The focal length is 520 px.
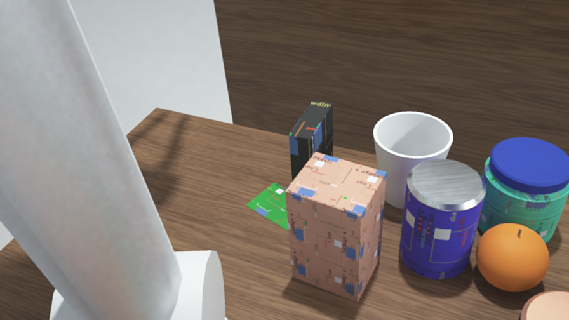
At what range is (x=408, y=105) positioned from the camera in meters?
0.914

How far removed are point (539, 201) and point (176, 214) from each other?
41.1 cm

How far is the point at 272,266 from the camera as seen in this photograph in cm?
57.4

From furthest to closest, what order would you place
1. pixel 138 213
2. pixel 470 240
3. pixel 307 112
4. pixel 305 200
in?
pixel 307 112 > pixel 470 240 > pixel 305 200 > pixel 138 213

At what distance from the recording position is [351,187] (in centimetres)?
47.7

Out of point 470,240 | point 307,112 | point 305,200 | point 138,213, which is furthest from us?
point 307,112

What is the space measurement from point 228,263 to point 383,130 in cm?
24.0

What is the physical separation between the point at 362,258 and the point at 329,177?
8.4 centimetres

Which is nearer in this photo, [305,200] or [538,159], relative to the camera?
[305,200]

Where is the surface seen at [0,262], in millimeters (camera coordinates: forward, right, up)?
(604, -331, -120)

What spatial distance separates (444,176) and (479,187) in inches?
1.33

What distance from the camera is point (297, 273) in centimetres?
55.2

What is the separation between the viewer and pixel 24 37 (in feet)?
0.632

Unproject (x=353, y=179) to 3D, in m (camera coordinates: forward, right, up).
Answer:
(0.486, 0.065, -0.018)

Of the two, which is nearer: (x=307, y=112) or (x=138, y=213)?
(x=138, y=213)

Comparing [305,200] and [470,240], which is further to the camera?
[470,240]

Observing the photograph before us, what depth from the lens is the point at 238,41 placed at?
0.983m

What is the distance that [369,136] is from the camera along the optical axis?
39.04 inches

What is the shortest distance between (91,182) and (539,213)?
45.1cm

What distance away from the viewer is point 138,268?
0.312 m

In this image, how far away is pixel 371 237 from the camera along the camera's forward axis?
506 millimetres

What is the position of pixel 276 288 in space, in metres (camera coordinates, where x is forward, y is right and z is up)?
(0.550, -0.008, -0.137)

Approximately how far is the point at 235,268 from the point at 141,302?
0.808 ft
